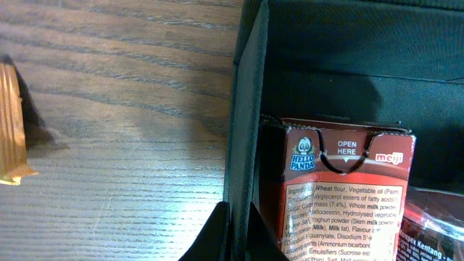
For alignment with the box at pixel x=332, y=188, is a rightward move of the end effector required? Yes.
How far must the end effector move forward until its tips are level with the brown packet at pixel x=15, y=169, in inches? 0.9 inches.
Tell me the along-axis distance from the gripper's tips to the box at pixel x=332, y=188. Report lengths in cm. 0.6 centimeters.
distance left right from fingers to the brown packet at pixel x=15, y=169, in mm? Left 105 millimeters.
